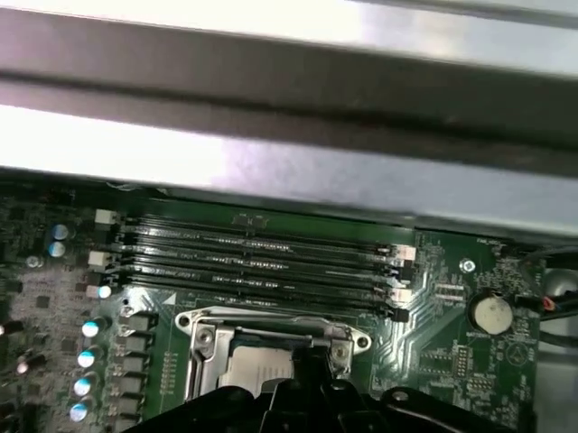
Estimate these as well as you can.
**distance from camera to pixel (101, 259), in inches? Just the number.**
6.7

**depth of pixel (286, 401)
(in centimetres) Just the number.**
10.0

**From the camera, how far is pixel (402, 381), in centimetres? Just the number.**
19.1

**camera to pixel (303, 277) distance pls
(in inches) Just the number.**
7.5

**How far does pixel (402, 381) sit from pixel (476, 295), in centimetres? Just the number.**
6.2

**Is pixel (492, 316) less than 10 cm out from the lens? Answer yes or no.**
no

